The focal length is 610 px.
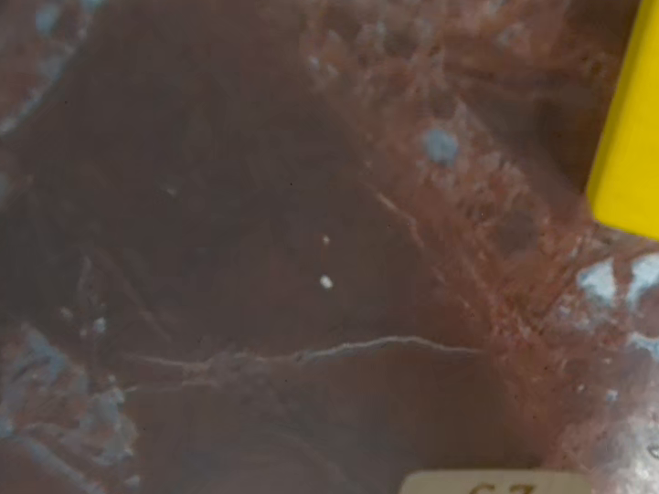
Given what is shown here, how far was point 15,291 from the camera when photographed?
11.8 centimetres

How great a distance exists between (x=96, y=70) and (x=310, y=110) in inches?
1.22

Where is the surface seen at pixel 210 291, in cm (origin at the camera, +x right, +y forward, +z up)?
(-1.8, 10.7, -0.7)

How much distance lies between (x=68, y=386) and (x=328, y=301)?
0.050 meters

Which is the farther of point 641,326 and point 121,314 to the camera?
point 121,314

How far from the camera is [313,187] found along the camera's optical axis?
97 millimetres

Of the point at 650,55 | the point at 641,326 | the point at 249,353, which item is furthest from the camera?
the point at 249,353

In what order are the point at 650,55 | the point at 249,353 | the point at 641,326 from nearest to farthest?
the point at 650,55
the point at 641,326
the point at 249,353

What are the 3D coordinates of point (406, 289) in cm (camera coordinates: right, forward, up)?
(1.2, 9.7, -0.6)

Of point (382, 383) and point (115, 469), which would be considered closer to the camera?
point (382, 383)

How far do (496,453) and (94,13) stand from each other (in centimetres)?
8.5

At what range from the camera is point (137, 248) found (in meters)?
0.109

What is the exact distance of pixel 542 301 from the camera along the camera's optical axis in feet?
0.296

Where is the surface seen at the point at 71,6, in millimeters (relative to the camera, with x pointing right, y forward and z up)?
(-33, 102, 30)

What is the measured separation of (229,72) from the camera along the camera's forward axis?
97 millimetres

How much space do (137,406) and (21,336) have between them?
0.021 metres

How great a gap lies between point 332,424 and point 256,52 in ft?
0.182

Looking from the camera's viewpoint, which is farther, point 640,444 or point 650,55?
point 640,444

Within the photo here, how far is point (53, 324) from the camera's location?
11.8 cm

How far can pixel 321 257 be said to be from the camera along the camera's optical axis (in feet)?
0.328

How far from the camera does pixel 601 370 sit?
90 mm

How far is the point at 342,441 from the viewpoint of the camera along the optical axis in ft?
0.351

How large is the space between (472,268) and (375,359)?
2.2 centimetres
